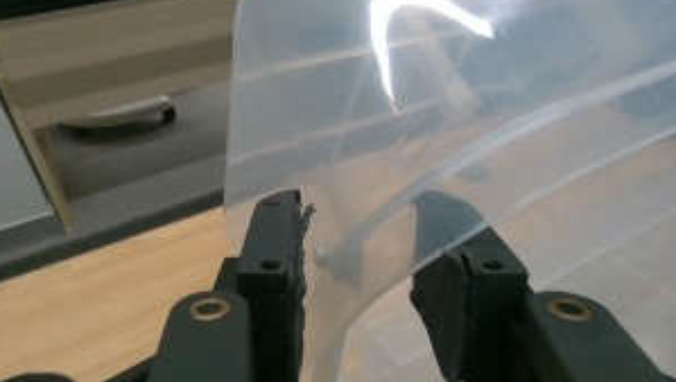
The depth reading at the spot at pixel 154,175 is 1615 mm.
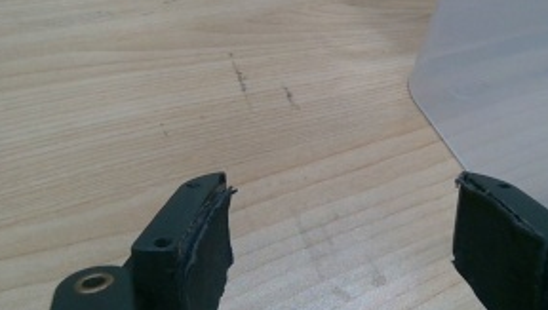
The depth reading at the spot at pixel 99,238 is 164 mm.
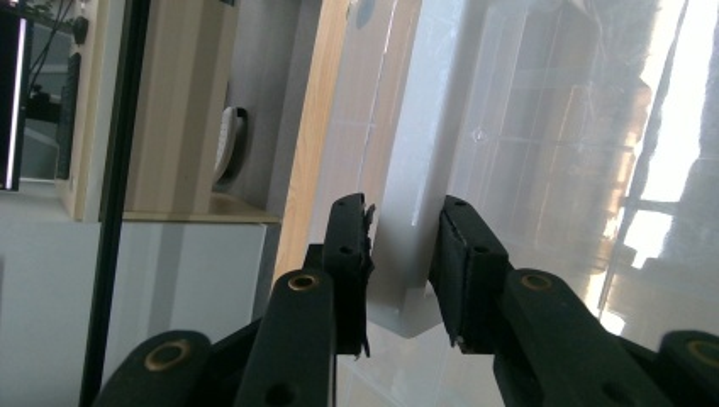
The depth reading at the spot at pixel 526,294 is 70 mm.
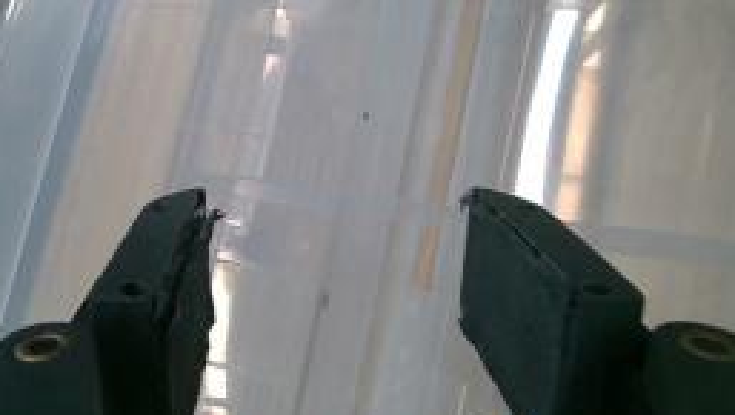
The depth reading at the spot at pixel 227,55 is 377 mm.
